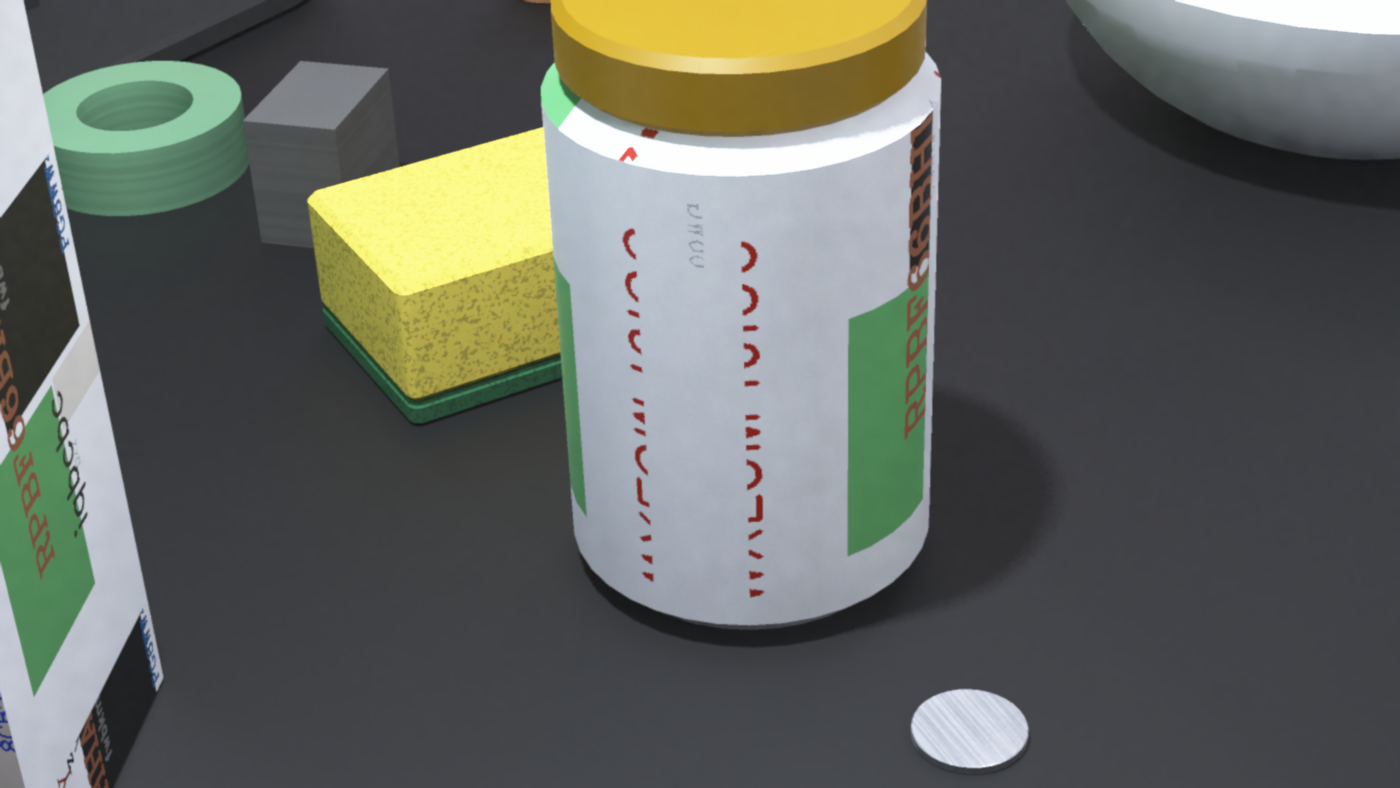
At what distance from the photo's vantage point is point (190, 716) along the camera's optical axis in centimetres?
44.5

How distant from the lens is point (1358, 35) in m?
0.552

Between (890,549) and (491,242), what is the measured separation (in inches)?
4.98

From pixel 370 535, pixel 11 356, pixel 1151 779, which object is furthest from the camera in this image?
pixel 370 535

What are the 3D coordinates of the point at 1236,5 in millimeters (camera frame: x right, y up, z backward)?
(163, 118, -694)

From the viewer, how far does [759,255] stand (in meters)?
0.408

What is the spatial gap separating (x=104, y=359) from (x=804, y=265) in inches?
8.69

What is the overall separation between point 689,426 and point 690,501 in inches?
0.69

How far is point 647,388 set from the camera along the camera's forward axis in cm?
42.9

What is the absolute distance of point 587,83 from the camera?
0.408 m

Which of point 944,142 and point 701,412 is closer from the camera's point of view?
point 701,412

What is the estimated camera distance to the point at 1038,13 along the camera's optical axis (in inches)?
28.07

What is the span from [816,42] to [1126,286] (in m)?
0.198

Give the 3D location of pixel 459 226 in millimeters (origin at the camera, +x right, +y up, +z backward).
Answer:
(-56, 39, -531)

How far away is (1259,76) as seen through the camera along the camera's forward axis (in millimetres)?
574

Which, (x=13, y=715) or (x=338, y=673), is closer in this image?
(x=13, y=715)

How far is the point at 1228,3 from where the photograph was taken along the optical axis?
2.276 ft
